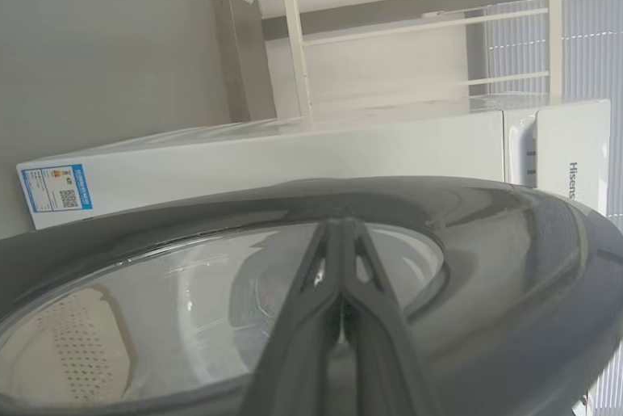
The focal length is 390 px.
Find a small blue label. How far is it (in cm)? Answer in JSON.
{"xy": [56, 183], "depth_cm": 53.5}
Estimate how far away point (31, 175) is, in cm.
53.3
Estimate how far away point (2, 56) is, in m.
0.525
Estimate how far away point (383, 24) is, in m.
1.129
